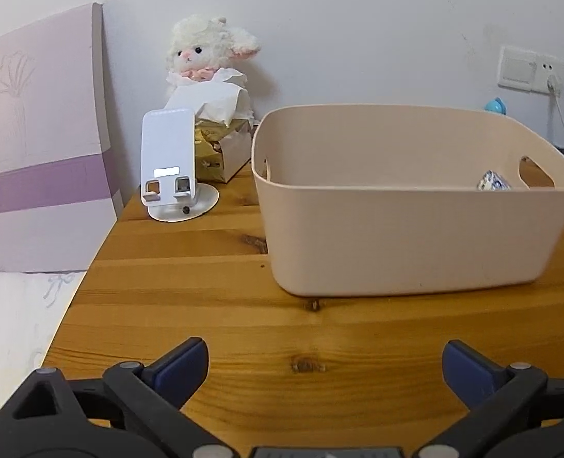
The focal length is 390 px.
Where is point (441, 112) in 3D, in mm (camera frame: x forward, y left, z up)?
(413, -184, 141)

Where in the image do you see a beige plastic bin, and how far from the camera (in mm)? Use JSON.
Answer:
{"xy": [408, 234], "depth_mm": 272}

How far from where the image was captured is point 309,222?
0.273 meters

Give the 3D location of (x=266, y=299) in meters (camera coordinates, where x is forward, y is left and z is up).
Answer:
(0.341, 0.014, -0.063)

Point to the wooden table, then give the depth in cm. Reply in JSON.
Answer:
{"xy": [203, 307], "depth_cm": 33.9}

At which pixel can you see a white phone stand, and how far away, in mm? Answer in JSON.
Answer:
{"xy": [170, 167], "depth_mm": 431}

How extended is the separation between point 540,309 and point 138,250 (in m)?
0.424

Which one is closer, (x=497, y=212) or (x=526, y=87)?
(x=497, y=212)

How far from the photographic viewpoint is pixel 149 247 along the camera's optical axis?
419mm

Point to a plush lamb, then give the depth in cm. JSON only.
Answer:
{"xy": [208, 48], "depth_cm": 56.3}

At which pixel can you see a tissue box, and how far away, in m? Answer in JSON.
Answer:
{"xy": [223, 141], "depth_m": 0.506}

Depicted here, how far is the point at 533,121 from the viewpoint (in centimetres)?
70.8

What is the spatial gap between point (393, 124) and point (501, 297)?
0.230m

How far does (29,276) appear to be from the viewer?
779mm

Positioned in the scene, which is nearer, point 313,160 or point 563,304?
point 563,304

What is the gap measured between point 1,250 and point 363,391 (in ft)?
2.984

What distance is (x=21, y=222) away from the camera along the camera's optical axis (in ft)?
2.379

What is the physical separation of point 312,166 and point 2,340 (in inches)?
27.91

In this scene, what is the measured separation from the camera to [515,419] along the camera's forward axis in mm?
65

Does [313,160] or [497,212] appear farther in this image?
[313,160]

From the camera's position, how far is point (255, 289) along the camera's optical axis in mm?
353

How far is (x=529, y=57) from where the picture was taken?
0.624 metres
